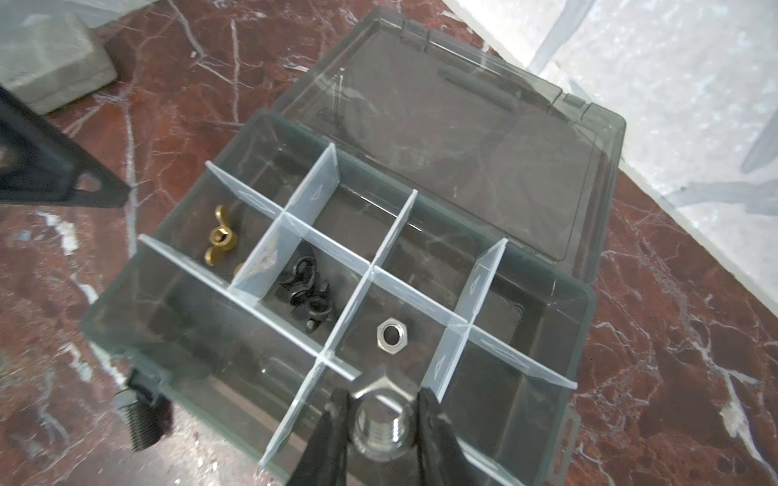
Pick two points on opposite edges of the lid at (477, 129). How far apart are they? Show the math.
True span ≈ 31.6 cm
Opposite edges: (332, 49), (609, 203)
Apparent span = √((609 - 332)² + (203 - 49)²) = 317 px
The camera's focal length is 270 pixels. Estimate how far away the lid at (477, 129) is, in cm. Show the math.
Depth = focal length · true span / apparent span = 270 · 31.6 / 317 = 26.9 cm
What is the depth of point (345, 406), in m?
0.077
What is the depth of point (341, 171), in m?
0.244
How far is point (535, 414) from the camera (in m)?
0.190
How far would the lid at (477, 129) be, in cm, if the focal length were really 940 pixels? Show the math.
Depth = focal length · true span / apparent span = 940 · 31.6 / 317 = 93.7 cm
